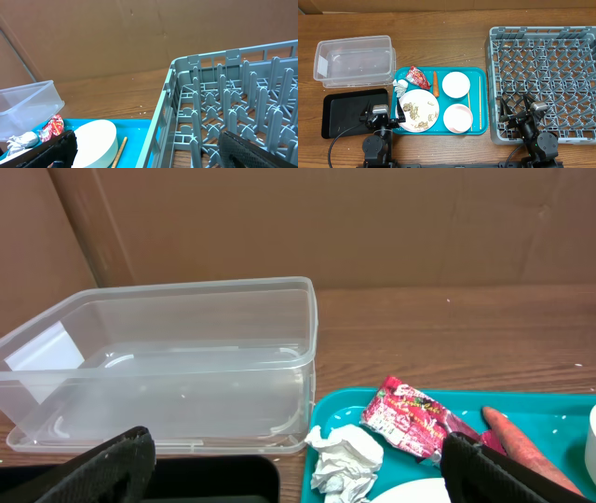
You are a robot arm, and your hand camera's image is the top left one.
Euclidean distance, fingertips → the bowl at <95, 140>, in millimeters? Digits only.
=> 248
